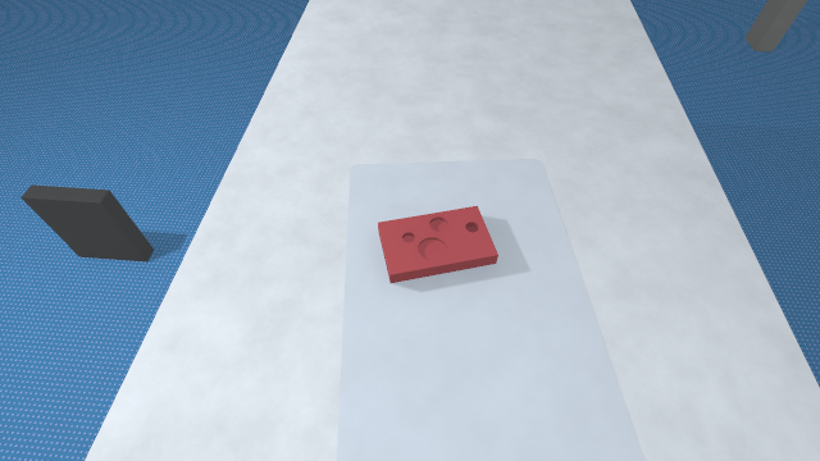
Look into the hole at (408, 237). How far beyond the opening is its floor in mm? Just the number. 6
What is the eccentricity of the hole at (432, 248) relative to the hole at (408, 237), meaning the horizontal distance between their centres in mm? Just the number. 33
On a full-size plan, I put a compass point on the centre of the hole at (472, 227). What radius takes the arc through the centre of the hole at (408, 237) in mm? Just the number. 79
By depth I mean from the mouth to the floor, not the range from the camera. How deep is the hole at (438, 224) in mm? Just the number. 5
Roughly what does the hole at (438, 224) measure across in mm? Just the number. 23
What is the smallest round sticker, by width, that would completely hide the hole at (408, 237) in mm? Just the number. 15
